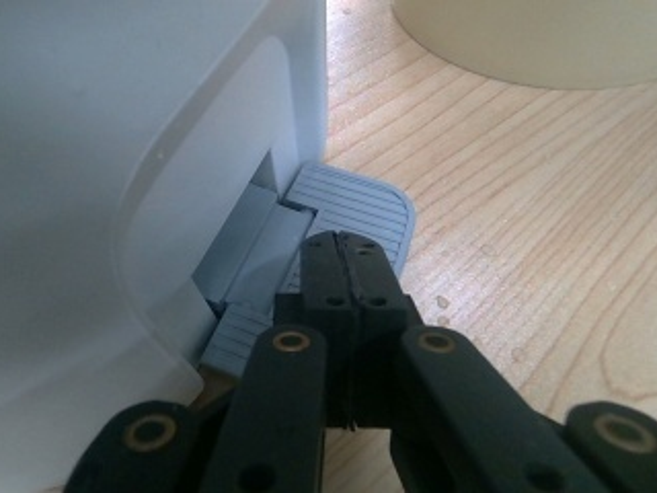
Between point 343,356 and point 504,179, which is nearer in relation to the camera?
point 343,356

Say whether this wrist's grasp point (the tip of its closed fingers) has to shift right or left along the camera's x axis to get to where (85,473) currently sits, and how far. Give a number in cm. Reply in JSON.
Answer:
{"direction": "left", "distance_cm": 2.8}

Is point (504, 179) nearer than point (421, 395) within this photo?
No

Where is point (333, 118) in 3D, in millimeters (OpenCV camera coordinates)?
(2, -47, 165)

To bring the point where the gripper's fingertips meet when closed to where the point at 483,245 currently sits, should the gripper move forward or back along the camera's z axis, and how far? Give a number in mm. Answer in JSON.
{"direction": "forward", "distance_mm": 21}

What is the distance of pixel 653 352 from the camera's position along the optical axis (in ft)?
0.383

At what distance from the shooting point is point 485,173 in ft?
0.489

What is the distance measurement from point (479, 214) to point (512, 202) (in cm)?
1.1

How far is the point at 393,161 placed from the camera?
0.503 ft

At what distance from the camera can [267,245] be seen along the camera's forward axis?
0.119 m

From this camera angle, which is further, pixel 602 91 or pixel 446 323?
pixel 602 91

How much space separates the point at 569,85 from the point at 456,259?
85 mm

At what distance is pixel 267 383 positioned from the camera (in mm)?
60

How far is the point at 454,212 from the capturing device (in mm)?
142

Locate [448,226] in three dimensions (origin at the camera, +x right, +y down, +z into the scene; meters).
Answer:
(0.036, -0.006, 0.139)

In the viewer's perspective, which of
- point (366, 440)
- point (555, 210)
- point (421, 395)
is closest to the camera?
point (421, 395)

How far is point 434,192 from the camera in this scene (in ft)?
0.479

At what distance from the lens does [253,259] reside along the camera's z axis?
0.113m

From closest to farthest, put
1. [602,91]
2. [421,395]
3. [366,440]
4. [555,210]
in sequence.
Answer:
[421,395]
[366,440]
[555,210]
[602,91]

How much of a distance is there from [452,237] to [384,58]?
0.087 metres

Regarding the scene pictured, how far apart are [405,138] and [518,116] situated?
4.1 cm

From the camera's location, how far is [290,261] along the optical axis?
4.17 inches

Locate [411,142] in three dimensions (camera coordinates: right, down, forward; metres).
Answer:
(0.028, -0.036, 0.157)

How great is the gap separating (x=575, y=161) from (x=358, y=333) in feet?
0.368

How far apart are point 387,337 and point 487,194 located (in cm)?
8.4

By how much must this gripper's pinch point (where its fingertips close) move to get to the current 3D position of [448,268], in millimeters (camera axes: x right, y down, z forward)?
(34, -1, 17)

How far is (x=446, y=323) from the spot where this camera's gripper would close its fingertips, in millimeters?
35
